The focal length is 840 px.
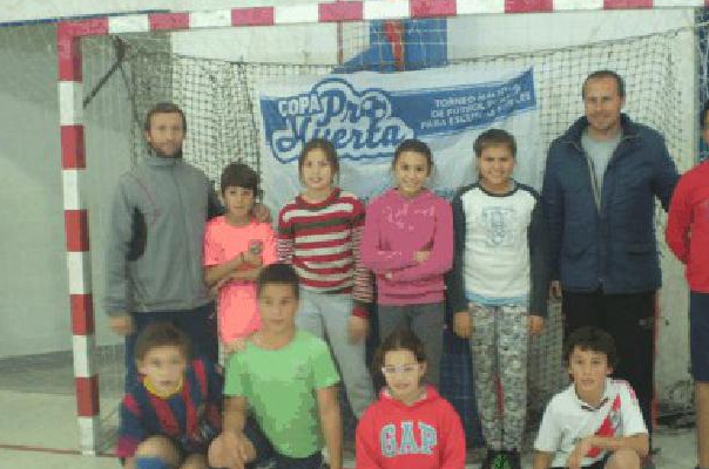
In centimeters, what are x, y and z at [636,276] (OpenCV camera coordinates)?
(119, 18, 348)

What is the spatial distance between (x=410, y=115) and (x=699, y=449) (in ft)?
7.07

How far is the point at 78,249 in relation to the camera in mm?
4157

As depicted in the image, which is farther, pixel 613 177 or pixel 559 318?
pixel 559 318

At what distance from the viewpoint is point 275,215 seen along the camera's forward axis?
15.2ft

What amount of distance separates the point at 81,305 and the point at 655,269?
2710 millimetres

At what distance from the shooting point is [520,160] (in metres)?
4.29

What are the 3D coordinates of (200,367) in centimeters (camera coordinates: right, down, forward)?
(-59, 51, 323)

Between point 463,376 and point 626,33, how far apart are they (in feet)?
7.02

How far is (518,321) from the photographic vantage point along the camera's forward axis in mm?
3602

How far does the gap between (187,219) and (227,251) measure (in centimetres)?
23

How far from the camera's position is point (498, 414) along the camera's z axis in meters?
3.68

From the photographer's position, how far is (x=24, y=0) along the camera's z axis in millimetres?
5849

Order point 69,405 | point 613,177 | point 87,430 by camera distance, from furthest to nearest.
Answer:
point 69,405 > point 87,430 > point 613,177

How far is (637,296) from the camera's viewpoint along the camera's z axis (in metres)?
3.52

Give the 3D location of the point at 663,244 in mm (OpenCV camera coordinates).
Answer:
(1733, 55, 4619)

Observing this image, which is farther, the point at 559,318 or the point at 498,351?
the point at 559,318

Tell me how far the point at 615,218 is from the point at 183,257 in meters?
1.88

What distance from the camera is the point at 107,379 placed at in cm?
559

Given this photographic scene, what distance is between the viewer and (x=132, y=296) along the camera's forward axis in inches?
152

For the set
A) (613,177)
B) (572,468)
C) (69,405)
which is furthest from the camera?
(69,405)

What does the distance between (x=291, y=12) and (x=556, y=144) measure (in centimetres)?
133

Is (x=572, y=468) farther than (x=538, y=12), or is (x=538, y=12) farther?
(x=538, y=12)
